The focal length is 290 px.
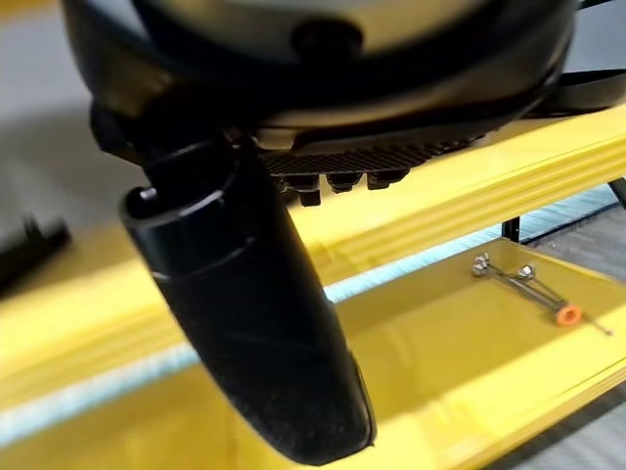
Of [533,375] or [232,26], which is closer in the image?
[232,26]

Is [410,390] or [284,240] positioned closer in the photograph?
[284,240]

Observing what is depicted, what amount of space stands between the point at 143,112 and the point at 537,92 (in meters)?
0.077

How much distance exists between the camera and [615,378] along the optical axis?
0.469m

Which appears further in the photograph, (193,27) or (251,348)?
(251,348)

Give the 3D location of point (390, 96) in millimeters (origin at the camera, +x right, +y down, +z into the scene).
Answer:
(13, -25, 50)

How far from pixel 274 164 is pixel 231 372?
0.052 m

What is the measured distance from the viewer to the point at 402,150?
65 millimetres

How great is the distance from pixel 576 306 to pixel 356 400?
2.329ft

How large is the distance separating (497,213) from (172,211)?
0.272 meters

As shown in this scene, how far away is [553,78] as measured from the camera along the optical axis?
0.211 ft

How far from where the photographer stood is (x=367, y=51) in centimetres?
4.7

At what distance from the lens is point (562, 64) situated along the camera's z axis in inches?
2.56

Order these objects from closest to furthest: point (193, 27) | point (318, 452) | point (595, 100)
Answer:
1. point (193, 27)
2. point (318, 452)
3. point (595, 100)

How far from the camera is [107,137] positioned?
6.4cm

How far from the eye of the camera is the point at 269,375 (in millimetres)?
75

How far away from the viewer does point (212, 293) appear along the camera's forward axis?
0.062 meters

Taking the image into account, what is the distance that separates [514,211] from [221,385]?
278 millimetres

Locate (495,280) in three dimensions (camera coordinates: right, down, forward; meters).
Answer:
(0.448, 0.093, 0.719)

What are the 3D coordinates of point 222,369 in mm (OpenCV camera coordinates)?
(-22, 31, 72)

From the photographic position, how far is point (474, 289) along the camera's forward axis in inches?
27.78

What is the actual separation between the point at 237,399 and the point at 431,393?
1.748ft

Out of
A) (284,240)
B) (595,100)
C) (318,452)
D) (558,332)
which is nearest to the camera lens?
(284,240)
